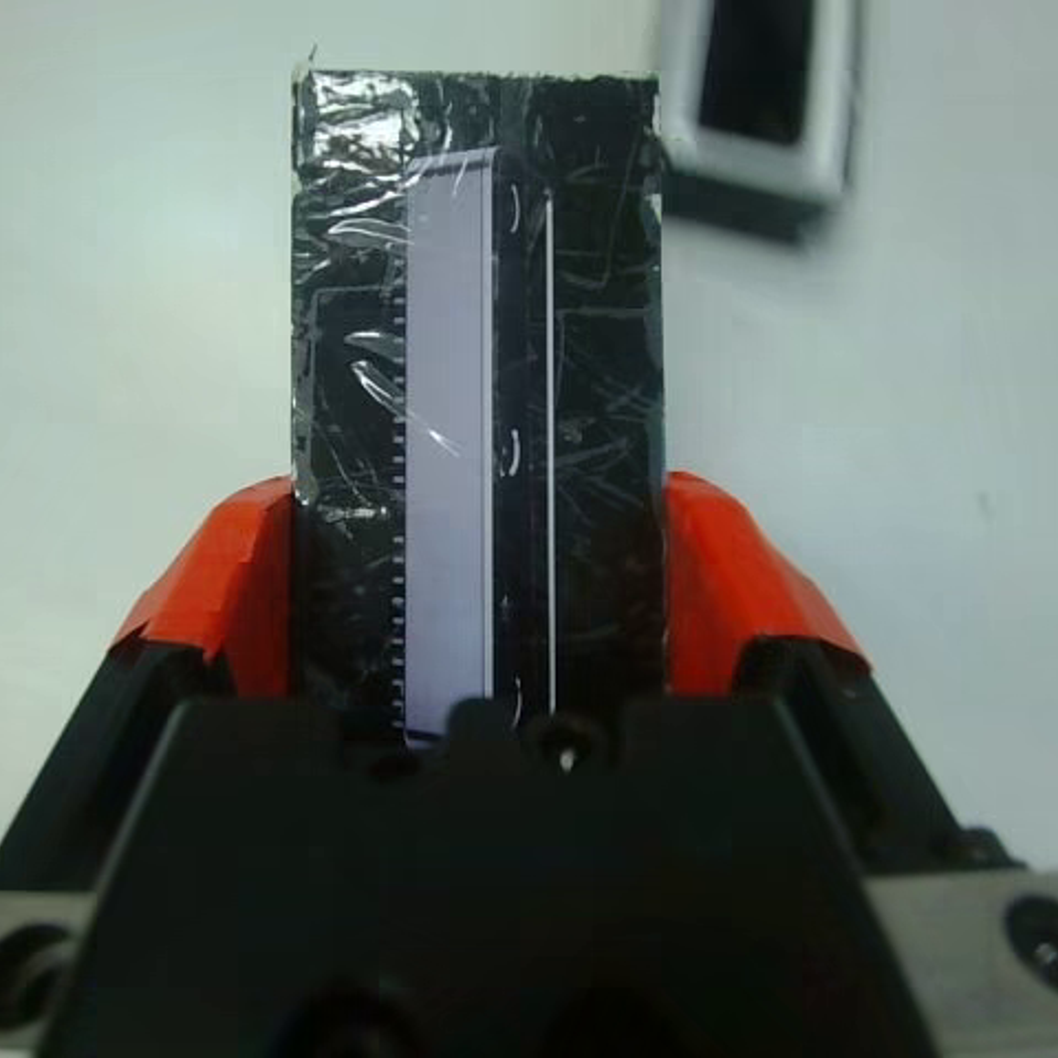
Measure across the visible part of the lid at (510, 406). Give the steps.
True size ≈ 6.2 cm
Opposite edges: (294, 406), (662, 406)
Size in the image = 662 − 294 = 368 px
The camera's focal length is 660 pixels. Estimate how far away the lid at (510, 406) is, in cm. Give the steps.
Depth = focal length × true size ÷ size in the image = 660 × 6.2 ÷ 368 = 11.1 cm
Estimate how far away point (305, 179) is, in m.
0.115
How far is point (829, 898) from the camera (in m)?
0.045
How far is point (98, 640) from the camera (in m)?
0.151
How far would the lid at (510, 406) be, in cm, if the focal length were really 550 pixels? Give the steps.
Depth = focal length × true size ÷ size in the image = 550 × 6.2 ÷ 368 = 9.3 cm
